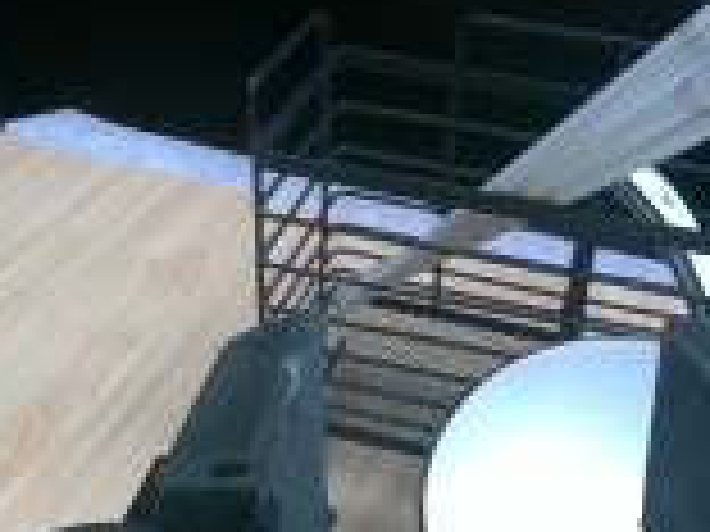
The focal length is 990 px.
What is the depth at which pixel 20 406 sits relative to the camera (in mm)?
387

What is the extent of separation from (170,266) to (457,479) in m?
0.267

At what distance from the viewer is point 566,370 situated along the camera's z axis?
262 millimetres

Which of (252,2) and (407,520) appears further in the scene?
(252,2)

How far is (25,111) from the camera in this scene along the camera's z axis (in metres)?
1.578

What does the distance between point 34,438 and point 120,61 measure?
1.258 m

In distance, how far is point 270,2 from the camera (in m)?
1.396

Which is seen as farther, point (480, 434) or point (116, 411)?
point (116, 411)

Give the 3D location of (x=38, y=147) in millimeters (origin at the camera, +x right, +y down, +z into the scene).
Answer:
(-174, -64, 564)

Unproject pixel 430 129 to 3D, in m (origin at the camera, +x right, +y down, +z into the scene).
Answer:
(0.106, -0.186, 1.393)

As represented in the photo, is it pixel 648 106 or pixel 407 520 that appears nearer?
pixel 648 106

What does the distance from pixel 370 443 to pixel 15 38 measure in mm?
1328

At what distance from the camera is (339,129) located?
1452 millimetres

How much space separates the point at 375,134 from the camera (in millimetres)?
1434

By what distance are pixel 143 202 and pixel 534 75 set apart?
877 mm

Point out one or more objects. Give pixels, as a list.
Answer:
- black wire basket (621,252)

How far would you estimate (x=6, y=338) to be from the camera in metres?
0.423

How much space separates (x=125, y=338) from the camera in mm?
426
